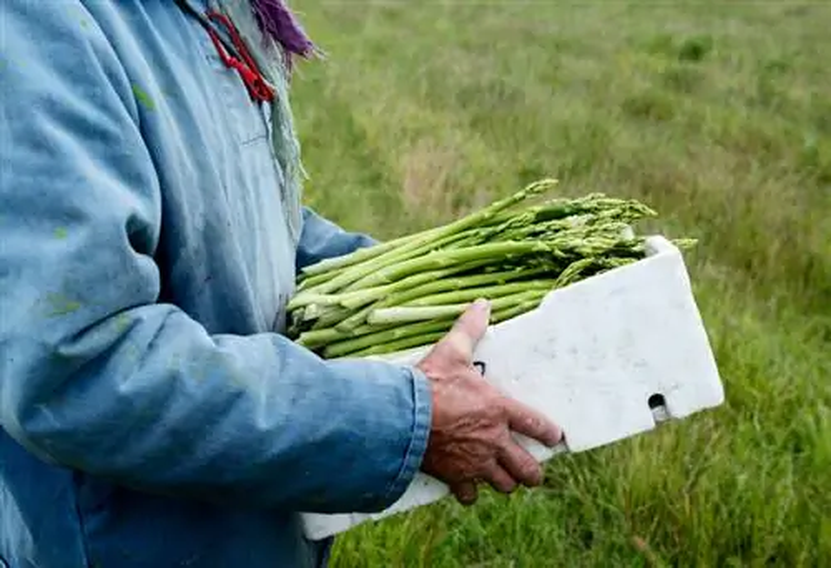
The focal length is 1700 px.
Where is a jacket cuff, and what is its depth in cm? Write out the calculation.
Position in the image: (416, 437)
Endpoints: (393, 504), (426, 377)
Size in pixels = sqrt((426 - 393)^2 + (504 - 377)^2) = 131 px
True size: about 10.9 cm
Distance = focal length * true size / size in pixels = 1700 * 10.9 / 131 = 141.5 cm
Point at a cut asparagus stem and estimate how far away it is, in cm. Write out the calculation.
Position in the image: (441, 309)
Endpoints: (368, 319), (544, 294)
Size in pixels = sqrt((544 - 368)^2 + (319 - 294)^2) = 178 px
True size: about 16.5 cm
Distance = focal length * true size / size in pixels = 1700 * 16.5 / 178 = 157.6 cm
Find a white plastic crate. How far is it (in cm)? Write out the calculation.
Position in the image: (589, 366)
Endpoints: (306, 522), (695, 306)
Size in pixels = sqrt((695 - 306)^2 + (522 - 306)^2) = 445 px
True size: about 40.3 cm
Distance = focal length * true size / size in pixels = 1700 * 40.3 / 445 = 154.0 cm
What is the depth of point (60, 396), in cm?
127.5
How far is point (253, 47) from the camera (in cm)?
154.0
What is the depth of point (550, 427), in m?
1.527
